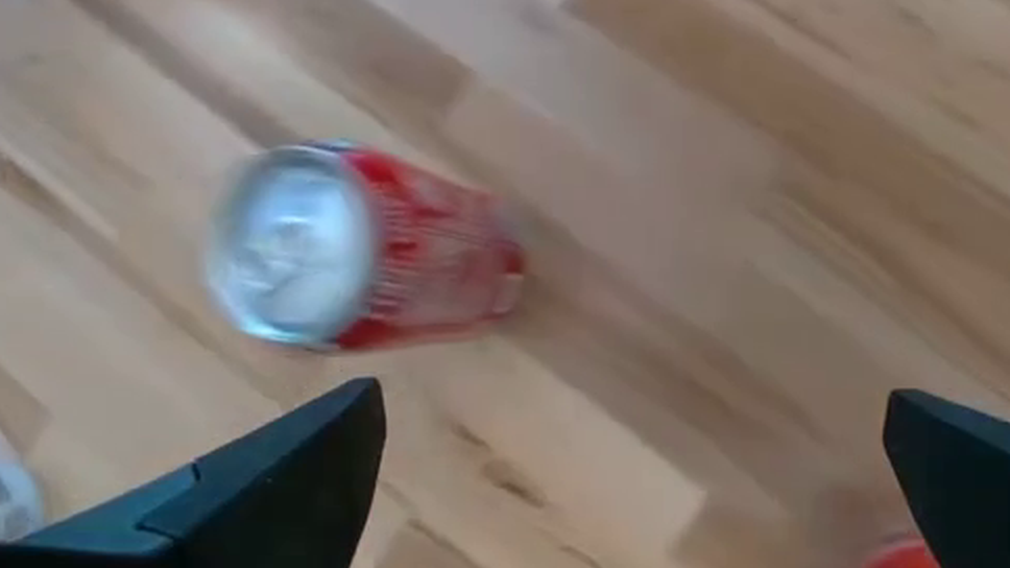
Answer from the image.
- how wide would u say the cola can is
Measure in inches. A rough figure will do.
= 2
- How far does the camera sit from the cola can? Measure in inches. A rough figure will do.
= 7
